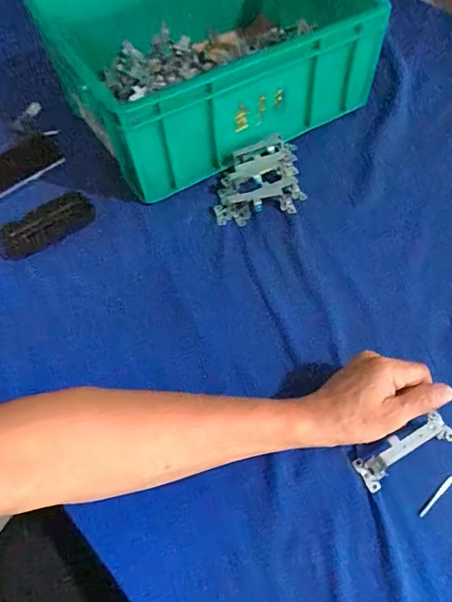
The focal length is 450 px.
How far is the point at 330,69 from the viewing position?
606 millimetres

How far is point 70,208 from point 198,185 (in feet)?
0.558

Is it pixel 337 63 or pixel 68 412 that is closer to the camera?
pixel 68 412

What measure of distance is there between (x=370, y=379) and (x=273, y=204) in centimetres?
28.7

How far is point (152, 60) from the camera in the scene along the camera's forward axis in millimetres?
683

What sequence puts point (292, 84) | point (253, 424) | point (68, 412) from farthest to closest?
point (292, 84)
point (253, 424)
point (68, 412)

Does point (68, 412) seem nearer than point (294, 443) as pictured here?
Yes

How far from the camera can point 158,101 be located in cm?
51.4

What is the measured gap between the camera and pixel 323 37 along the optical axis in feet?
1.821

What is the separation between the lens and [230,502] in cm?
42.1

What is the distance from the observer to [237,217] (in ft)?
1.947

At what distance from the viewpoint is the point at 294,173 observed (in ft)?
2.041

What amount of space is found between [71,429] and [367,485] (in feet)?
0.884

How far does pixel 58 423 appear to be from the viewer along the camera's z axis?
326 millimetres

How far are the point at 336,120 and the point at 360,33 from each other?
4.96 inches

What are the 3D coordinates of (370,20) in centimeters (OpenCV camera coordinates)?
(18.7, -36.2, 57.5)

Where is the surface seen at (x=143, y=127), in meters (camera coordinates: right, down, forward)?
(-0.096, -0.205, 0.548)

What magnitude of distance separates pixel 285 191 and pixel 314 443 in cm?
33.9

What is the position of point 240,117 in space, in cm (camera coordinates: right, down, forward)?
(2.1, -24.1, 59.8)

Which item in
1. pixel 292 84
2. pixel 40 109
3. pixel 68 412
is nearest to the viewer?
pixel 68 412

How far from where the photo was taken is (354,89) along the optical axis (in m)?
0.666

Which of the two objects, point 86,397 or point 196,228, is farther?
point 196,228

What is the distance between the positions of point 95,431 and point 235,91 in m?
0.421
